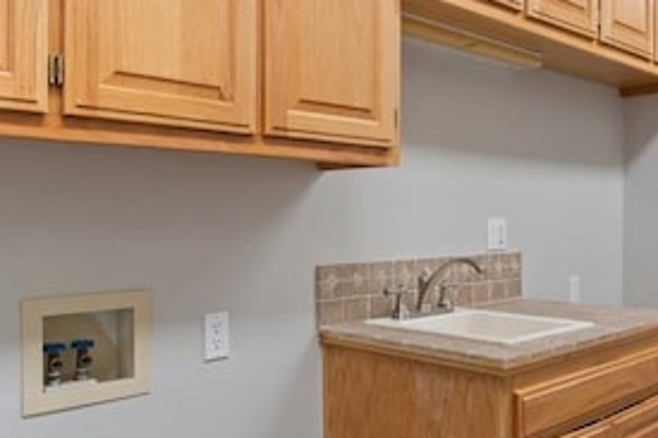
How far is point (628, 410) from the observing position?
203 centimetres

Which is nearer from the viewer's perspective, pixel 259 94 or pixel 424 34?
pixel 259 94

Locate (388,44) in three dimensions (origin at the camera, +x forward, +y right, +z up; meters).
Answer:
(1.82, 0.16, 0.45)

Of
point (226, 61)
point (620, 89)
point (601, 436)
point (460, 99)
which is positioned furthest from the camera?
point (620, 89)

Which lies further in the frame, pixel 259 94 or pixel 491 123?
pixel 491 123

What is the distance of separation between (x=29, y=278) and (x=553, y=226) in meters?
2.06

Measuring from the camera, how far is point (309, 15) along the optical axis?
167 cm

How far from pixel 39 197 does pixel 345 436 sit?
105cm

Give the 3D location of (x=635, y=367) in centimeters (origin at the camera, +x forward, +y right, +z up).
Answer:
(205, 93, -45)

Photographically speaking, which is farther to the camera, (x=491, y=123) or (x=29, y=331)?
(x=491, y=123)

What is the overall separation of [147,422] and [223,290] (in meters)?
0.37

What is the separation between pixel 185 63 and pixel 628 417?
158 cm

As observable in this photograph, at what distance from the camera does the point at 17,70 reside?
4.15ft

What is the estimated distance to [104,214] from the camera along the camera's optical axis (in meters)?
1.70

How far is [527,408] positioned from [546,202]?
4.55 ft

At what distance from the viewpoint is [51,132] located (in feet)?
4.35

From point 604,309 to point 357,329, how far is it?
93 centimetres

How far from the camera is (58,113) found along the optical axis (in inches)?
52.2

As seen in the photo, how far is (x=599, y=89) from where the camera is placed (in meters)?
3.13

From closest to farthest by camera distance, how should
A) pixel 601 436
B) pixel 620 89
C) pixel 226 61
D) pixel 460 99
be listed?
pixel 226 61 < pixel 601 436 < pixel 460 99 < pixel 620 89

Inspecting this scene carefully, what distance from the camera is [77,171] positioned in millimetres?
1664

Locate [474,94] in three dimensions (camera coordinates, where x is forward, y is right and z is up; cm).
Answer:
(255, 54, 46)

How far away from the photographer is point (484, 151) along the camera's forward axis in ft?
8.54
